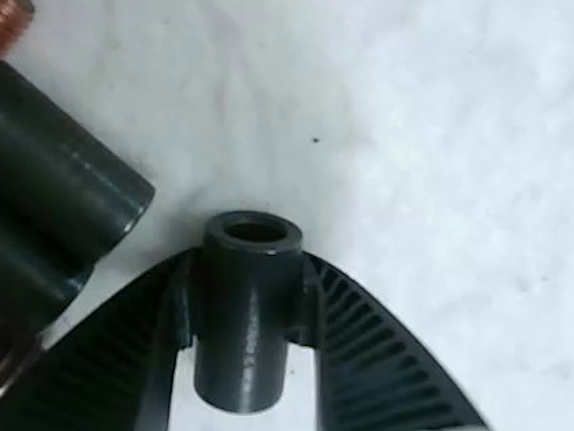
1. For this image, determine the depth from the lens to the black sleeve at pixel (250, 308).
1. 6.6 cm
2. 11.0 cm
2.
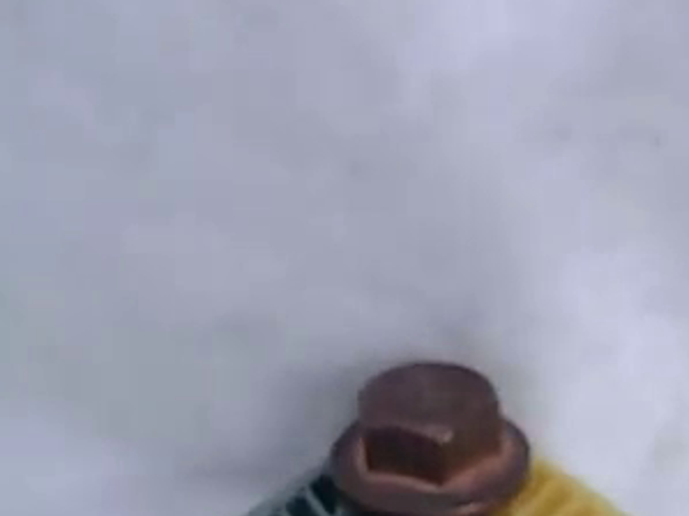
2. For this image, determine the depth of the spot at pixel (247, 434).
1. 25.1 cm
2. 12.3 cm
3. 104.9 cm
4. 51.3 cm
2.
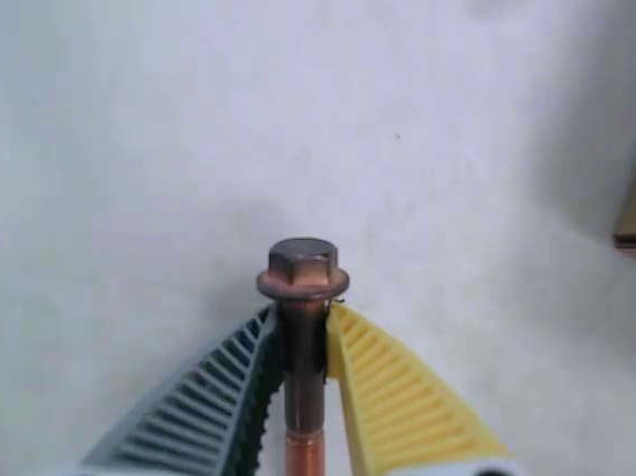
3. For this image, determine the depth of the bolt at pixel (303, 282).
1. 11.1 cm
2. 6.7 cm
1.
